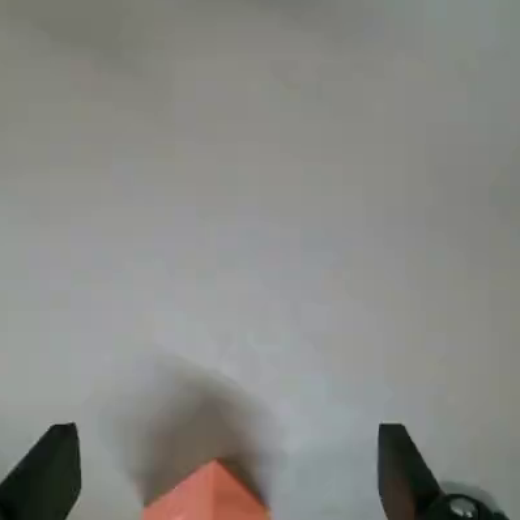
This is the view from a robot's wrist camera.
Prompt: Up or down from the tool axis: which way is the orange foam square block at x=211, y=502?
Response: Down.

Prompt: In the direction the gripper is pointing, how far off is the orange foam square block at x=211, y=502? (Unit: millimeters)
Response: About 130 millimeters.

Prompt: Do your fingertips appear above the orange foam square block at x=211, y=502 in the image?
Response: Yes.

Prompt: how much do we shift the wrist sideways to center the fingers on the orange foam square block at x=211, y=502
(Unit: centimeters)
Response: 2.1 centimeters left.

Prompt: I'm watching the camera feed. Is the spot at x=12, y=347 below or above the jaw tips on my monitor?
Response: Above.

